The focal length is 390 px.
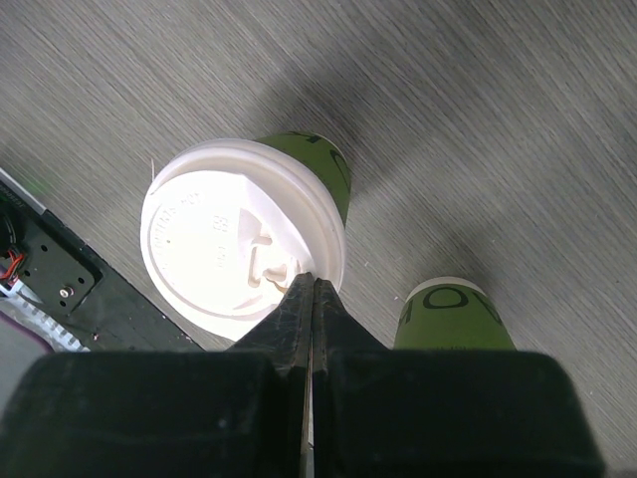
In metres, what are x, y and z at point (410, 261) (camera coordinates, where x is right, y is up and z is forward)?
(0.063, -0.016, 0.271)

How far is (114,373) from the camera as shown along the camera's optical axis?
0.033 m

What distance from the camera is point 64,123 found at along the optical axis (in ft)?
0.932

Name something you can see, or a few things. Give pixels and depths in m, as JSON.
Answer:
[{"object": "white lid", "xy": [244, 240], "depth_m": 0.150}]

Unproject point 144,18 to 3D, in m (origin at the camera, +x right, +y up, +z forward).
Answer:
(-0.109, 0.137, 0.240)

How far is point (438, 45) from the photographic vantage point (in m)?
0.212

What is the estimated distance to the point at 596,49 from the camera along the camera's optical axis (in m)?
0.198

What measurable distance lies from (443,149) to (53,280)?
0.342m

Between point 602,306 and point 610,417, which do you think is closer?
point 602,306

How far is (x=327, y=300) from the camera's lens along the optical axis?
4.40 inches

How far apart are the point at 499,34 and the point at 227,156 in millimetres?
163

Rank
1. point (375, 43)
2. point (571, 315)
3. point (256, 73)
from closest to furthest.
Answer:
point (375, 43), point (256, 73), point (571, 315)

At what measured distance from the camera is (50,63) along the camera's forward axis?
0.266 m

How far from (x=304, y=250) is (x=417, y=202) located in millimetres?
134

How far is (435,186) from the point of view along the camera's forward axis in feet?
0.805

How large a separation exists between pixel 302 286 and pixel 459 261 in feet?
0.556

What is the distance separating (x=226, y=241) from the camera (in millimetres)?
151

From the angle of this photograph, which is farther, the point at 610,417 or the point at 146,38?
the point at 610,417
